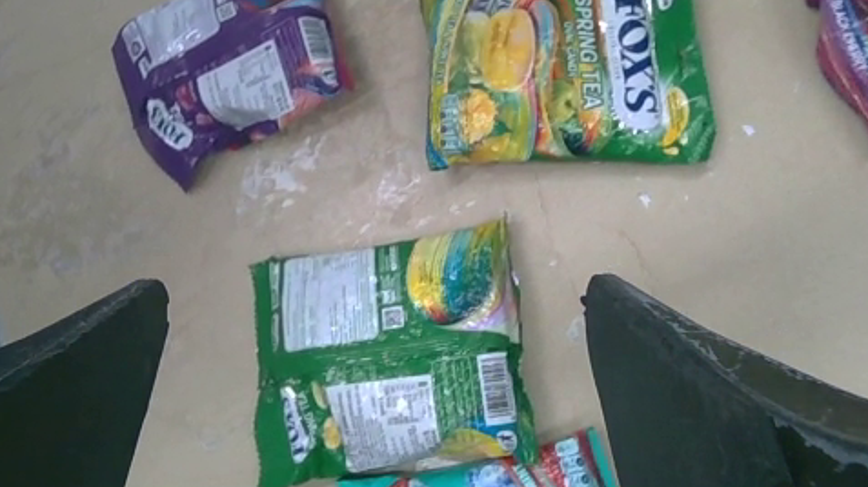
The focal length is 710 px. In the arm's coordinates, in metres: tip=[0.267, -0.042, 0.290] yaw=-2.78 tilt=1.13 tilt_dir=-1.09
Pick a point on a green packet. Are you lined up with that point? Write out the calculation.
Green packet: pixel (390, 342)
Where the gripper would land if it went straight down: (503, 344)
Offset right in the picture ≈ -0.061 m
Offset up in the picture ≈ 0.002 m
Picture right, in the arm's axes = (cos(yaw), sin(yaw)) = (cos(-2.78), sin(-2.78)) = (-0.935, -0.354)
Picture up, in the arm's axes = (-sin(yaw), cos(yaw)) = (0.354, -0.935)
Move = offset right × picture right + offset up × picture up = -0.061 × (-0.935, -0.354) + 0.002 × (0.354, -0.935) = (0.058, 0.020) m
Target = tip + move = (0.267, -0.042) + (0.058, 0.020) = (0.325, -0.022) m
Distance to move = √(0.058² + 0.020²) = 0.061 m
Lined up (within 0.02 m)? 0.061 ≥ 0.02, so no
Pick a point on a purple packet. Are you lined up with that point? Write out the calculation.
Purple packet: pixel (224, 64)
Where the gripper would land if it went straight down: (503, 344)
Offset right in the picture ≈ -0.173 m
Offset up in the picture ≈ 0.179 m
Picture right, in the arm's axes = (cos(yaw), sin(yaw)) = (cos(-2.78), sin(-2.78)) = (-0.935, -0.354)
Picture up, in the arm's axes = (-sin(yaw), cos(yaw)) = (0.354, -0.935)
Move = offset right × picture right + offset up × picture up = -0.173 × (-0.935, -0.354) + 0.179 × (0.354, -0.935) = (0.225, -0.106) m
Target = tip + move = (0.267, -0.042) + (0.225, -0.106) = (0.492, -0.148) m
Distance to move = √(0.225² + (-0.106)²) = 0.249 m
Lined up (within 0.02 m)? 0.249 ≥ 0.02, so no
